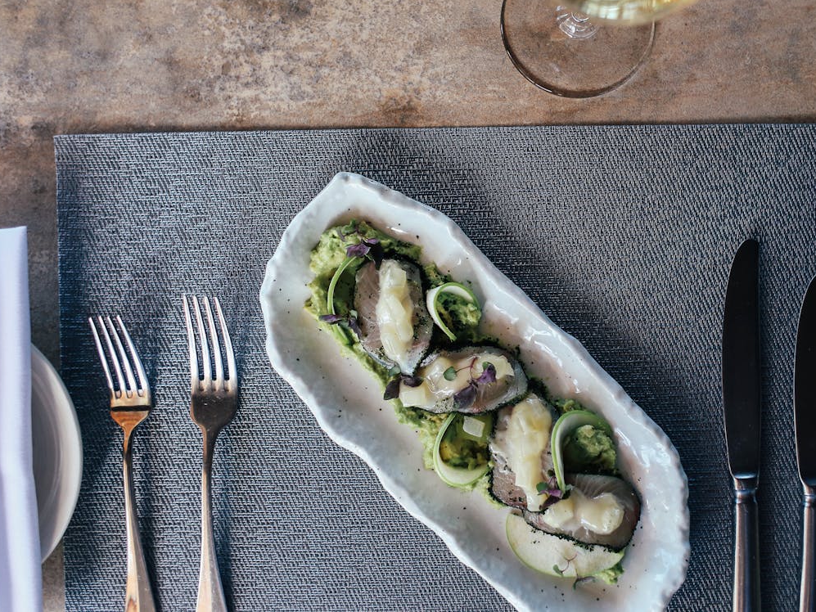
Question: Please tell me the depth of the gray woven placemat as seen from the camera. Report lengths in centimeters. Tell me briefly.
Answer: Measured from the camera, the gray woven placemat is 48.8 cm away.

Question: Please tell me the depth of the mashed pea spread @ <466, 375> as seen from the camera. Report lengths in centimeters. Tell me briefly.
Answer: Measured from the camera, the mashed pea spread @ <466, 375> is 44.2 cm away.

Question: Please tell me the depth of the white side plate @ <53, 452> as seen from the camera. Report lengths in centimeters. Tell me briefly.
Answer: Measured from the camera, the white side plate @ <53, 452> is 46.3 cm away.

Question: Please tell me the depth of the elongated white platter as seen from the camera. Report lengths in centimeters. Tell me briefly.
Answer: Measured from the camera, the elongated white platter is 47.1 cm away.

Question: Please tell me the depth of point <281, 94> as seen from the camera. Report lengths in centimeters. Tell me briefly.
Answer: Measured from the camera, point <281, 94> is 49.5 cm away.

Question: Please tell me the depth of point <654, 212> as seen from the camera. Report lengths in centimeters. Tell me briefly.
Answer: Measured from the camera, point <654, 212> is 48.8 cm away.

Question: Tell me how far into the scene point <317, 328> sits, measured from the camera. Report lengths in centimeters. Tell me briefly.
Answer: In camera coordinates, point <317, 328> has a depth of 47.2 cm.

